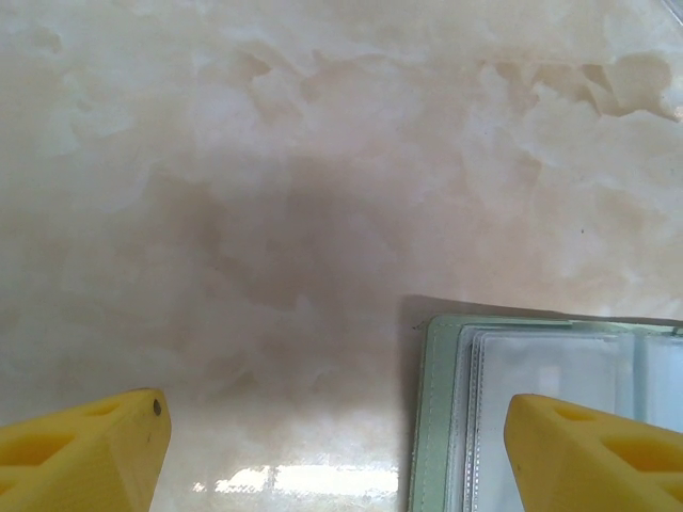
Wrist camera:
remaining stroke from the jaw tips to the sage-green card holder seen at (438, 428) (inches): 1.3
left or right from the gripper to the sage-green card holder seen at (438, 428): right
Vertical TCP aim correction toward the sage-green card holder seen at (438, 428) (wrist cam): down
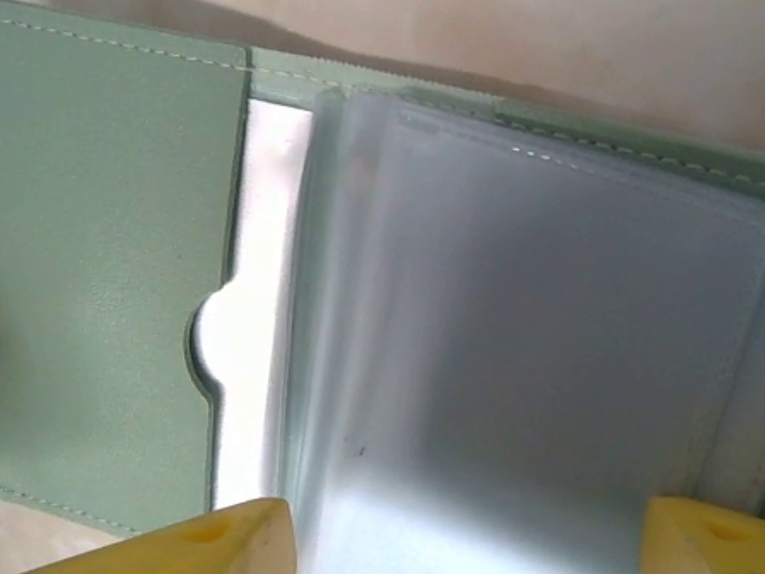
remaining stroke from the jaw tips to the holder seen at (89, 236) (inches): 1.8
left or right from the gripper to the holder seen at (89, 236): left
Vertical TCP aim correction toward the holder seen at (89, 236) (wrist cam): up
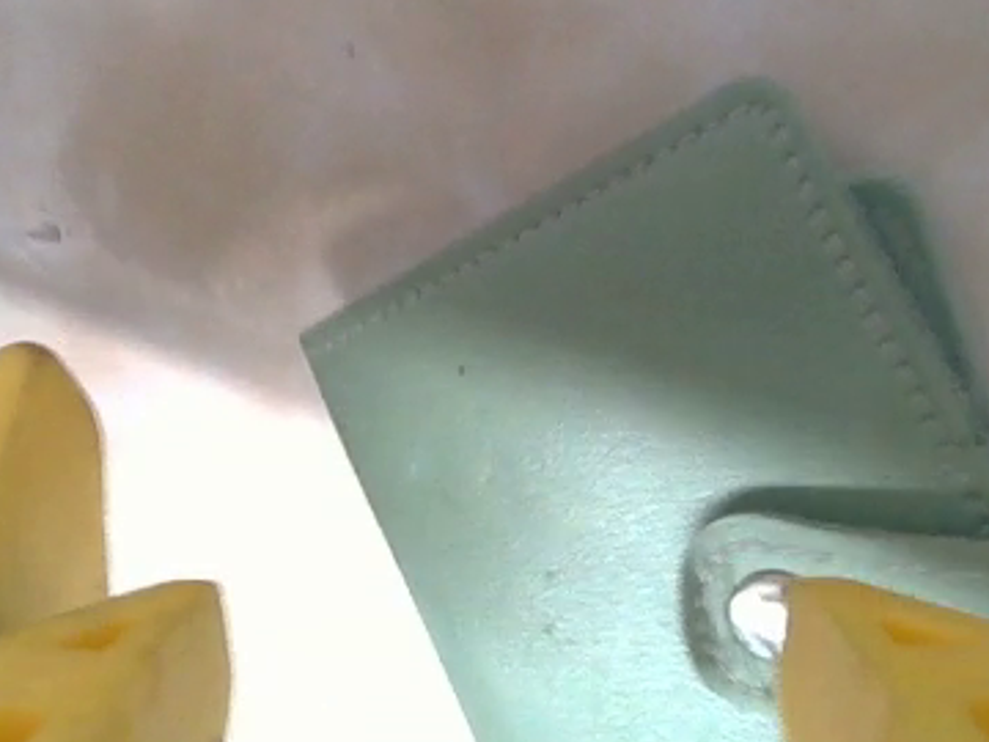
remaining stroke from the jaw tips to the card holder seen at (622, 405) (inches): 1.6
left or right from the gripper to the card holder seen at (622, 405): right
